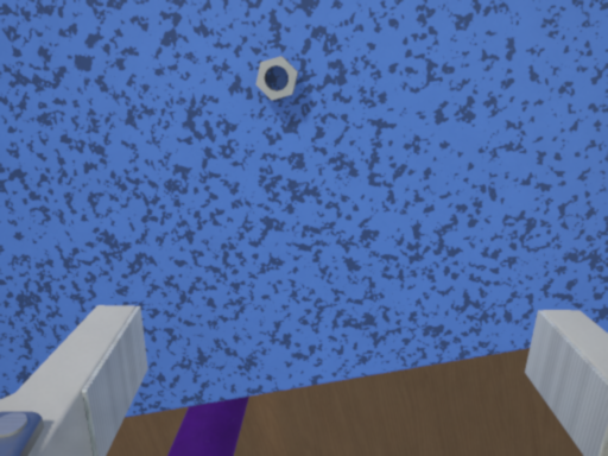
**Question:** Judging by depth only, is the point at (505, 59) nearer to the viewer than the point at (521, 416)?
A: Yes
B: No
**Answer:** A

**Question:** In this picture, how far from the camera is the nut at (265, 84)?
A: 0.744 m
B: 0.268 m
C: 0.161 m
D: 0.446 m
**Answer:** C

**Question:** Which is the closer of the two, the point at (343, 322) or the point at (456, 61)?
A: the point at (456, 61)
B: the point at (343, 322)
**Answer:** A

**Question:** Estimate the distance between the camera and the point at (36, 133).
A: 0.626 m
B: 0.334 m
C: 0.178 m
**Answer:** C

